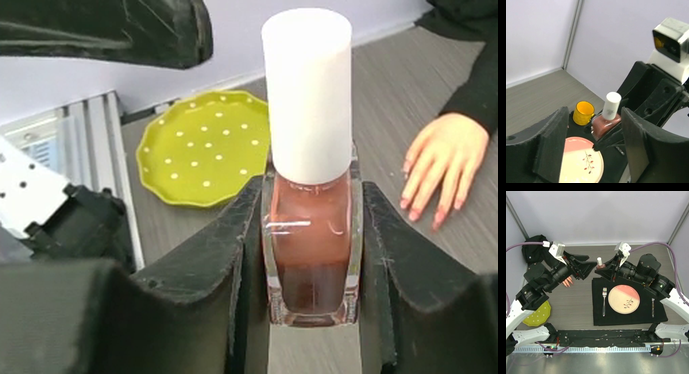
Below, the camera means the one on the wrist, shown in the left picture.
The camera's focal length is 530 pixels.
Q: distance between the white cap at (309, 92) and the polish bottle at (309, 244) (mm)?
31
how long is the white cap at (309, 92)
In mm, please.
34
How wide is the white cap at (309, 92) where the fingers would close on it (mm)?
15
I want to know how far the polish bottle at (309, 244) is from the camera. In mm, please.
105
What's the distance to the white cap at (309, 92) from the camera position (mm)?
93
